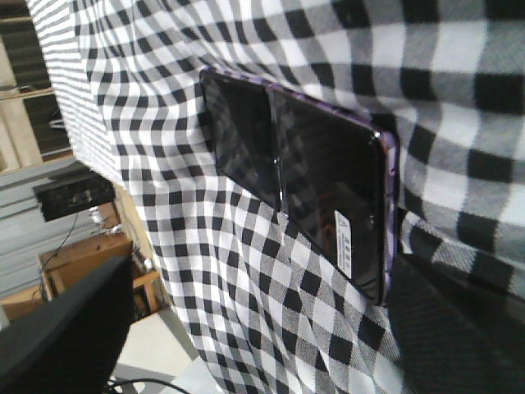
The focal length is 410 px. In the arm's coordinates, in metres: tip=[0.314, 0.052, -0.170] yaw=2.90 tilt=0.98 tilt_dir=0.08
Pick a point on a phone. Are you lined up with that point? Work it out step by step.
Phone: at (314, 160)
Spot straight below the gripper: (388, 218)
Offset right in the image: about -0.046 m
Offset up in the image: about -0.002 m
Image right, in the arm's axes = (cos(yaw), sin(yaw)) = (cos(2.90), sin(2.90)) = (-0.971, 0.239)
Image up, in the arm's axes = (-sin(yaw), cos(yaw)) = (-0.239, -0.971)
Move = offset right * image right + offset up * image up = -0.046 * (-0.971, 0.239) + (-0.002) * (-0.239, -0.971) = (0.045, -0.009) m
New position = tip + move = (0.314, 0.052) + (0.045, -0.009) = (0.359, 0.043) m
Length of the move = sqrt(0.045^2 + (-0.009)^2) = 0.046 m
Lined up (within 0.02 m)? 0.046 >= 0.02, so no
